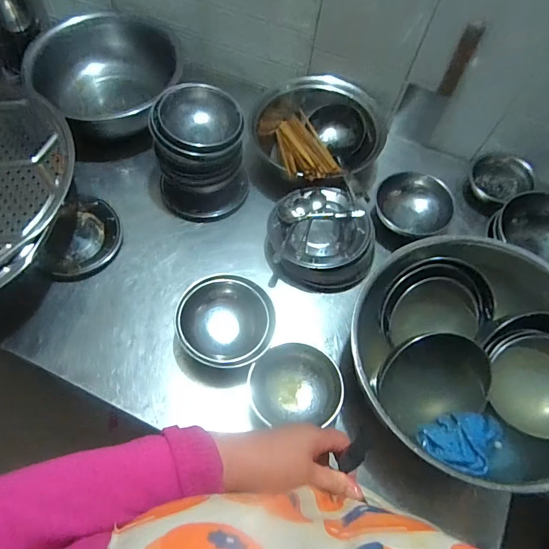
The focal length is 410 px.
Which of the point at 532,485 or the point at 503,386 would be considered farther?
the point at 503,386

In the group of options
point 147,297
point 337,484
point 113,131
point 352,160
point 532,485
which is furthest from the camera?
point 113,131

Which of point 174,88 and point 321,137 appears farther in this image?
point 321,137

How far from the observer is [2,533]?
21.4 cm

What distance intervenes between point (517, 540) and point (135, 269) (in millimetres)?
1524

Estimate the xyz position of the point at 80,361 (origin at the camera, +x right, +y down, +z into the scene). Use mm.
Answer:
(-344, 154, 677)

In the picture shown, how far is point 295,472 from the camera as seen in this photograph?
0.354m

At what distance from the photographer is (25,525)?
22.5 centimetres

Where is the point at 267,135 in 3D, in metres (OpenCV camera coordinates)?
(-0.021, -0.300, 0.947)

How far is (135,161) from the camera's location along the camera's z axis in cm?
89.8

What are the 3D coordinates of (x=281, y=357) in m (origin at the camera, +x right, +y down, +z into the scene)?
(0.009, 0.137, 0.662)

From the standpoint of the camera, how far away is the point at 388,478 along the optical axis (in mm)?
648

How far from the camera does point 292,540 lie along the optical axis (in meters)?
0.215

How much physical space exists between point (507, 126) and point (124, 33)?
2.694 ft

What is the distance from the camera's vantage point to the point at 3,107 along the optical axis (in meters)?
0.782

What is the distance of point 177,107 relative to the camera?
76.3 cm

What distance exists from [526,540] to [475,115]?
1342mm

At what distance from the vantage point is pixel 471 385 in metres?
0.642

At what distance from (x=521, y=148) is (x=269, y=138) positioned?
50.6cm

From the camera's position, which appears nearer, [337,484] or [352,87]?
[337,484]

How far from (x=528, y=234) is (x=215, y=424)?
0.661 meters

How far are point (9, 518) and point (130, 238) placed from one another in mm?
637

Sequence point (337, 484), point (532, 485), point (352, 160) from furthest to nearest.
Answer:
point (352, 160) → point (532, 485) → point (337, 484)
